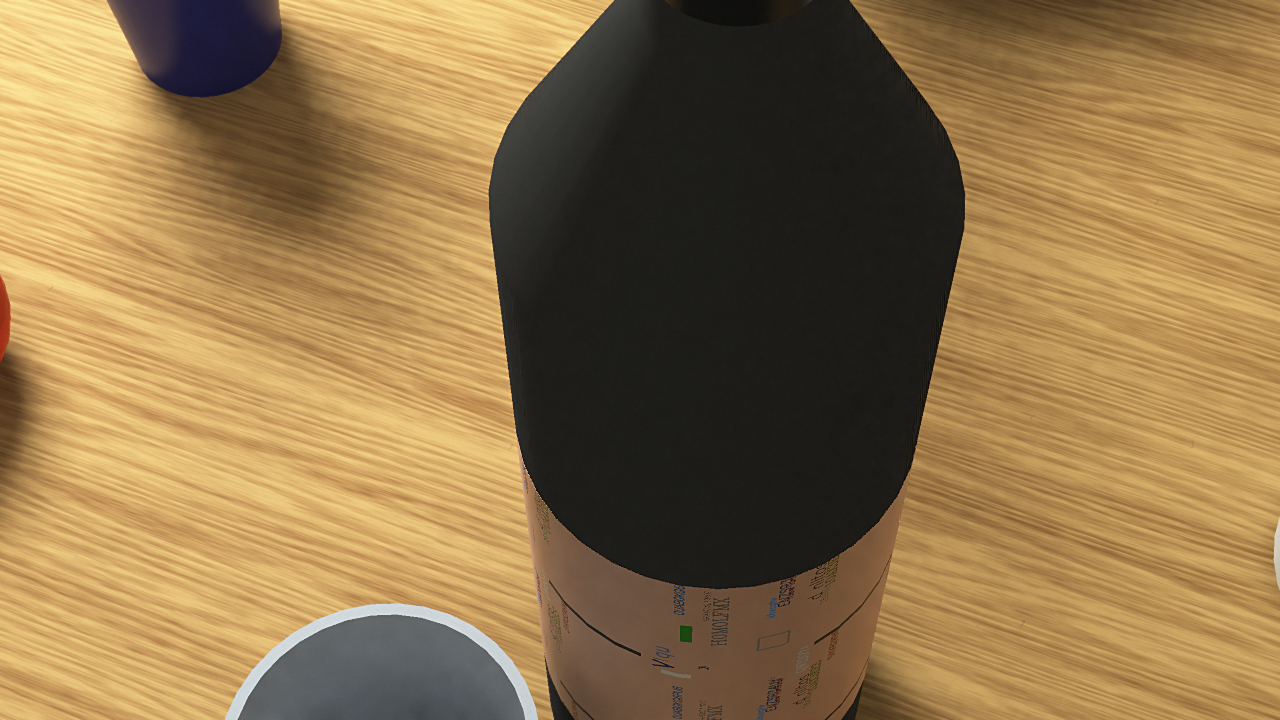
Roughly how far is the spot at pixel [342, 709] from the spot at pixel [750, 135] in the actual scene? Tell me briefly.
26.6 cm or so.
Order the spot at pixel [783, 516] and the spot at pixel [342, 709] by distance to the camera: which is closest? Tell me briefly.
The closer one is the spot at pixel [783, 516].
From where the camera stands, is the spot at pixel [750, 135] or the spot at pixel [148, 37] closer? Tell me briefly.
The nearer one is the spot at pixel [750, 135].
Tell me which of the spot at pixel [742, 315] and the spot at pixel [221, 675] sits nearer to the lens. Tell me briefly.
Closer: the spot at pixel [742, 315]
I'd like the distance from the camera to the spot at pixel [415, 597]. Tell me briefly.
It's roughly 57.8 cm from the lens.
